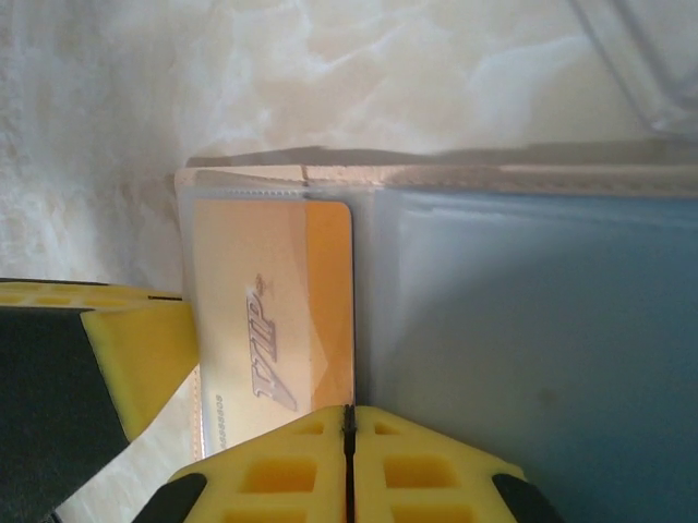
Suppose the grey-blue inner pocket at [536, 361] leans over sideways onto the orange-yellow credit card at [273, 317]. Which side of the grey-blue inner pocket at [536, 361] should be propped, right or left, camera's view?
A) right
B) left
Answer: B) left
To get the orange-yellow credit card at [273, 317] sliding toward the grey-blue inner pocket at [536, 361], which side of it do I hit, right or left, camera view?
A) left
B) right
Answer: A) left
